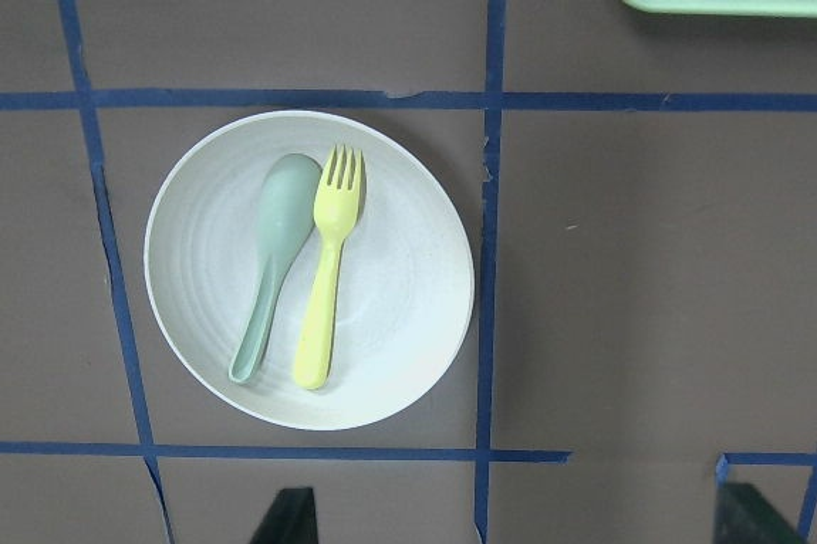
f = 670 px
Operator: What lateral offset separates the plate at (405, 284) from the gripper's fingertips? [centimeters] A rough figure will do. Use signs: + is right.
Robot: -6
Operator: Under 40 centimeters from my fingertips to the fork at (336, 209)? Answer yes or no.
Robot: yes
Operator: Please report the up or down distance, in the wrist camera image, between the gripper's pointing line and the plate at (405, 284). [centimeters] A rough figure will do. Count down as positive.
Robot: -2
Operator: What's the approach distance from the fingertips to the plate at (405, 284)? [centimeters] A rough figure will do.
Robot: 27
